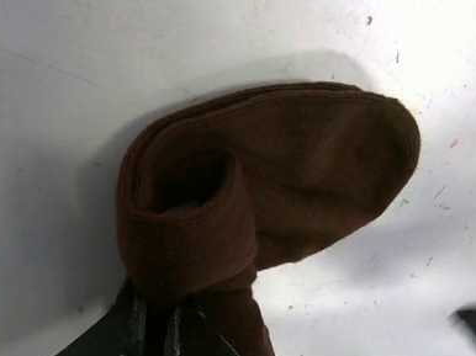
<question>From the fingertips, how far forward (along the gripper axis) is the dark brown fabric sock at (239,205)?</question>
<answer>I'd say 0.4 inches.</answer>
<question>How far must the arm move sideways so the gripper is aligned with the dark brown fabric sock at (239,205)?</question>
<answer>It's 0.8 inches right.</answer>
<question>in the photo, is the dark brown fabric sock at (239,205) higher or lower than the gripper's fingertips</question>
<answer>In the photo, the dark brown fabric sock at (239,205) appears higher than the gripper's fingertips.</answer>
